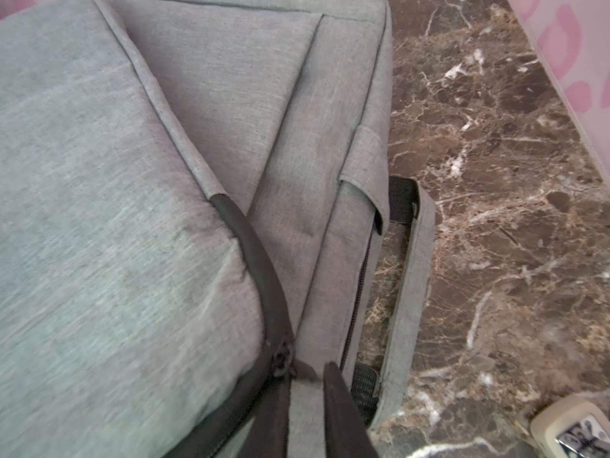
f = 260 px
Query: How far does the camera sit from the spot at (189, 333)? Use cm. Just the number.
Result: 8.4
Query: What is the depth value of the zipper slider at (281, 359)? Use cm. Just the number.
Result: 8.5
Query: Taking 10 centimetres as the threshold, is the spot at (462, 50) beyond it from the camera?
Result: Yes.
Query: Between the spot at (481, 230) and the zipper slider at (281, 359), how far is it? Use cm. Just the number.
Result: 19.3
